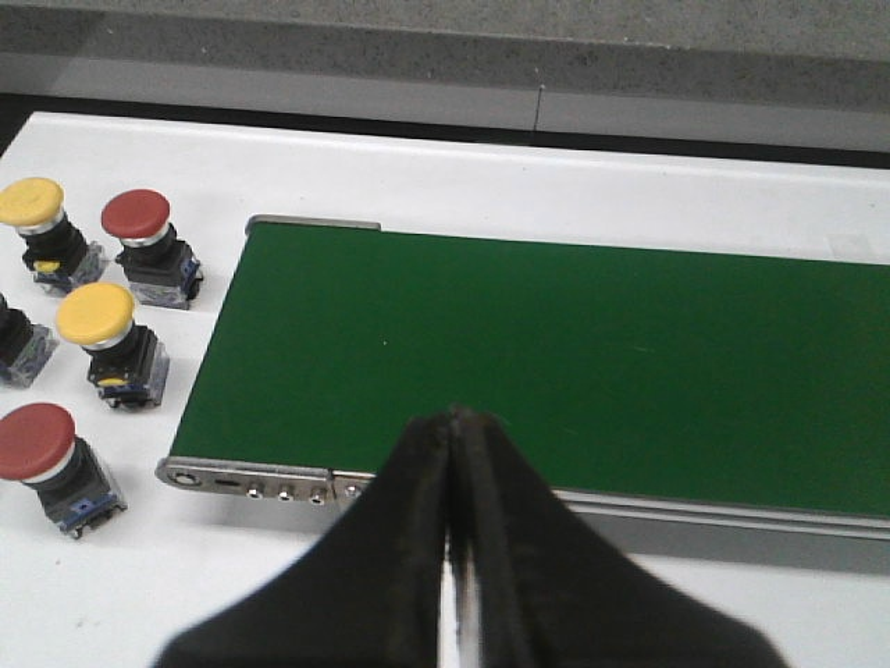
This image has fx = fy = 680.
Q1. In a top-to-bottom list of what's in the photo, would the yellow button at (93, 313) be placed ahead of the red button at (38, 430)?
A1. Yes.

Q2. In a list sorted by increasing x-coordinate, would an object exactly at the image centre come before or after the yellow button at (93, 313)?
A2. After.

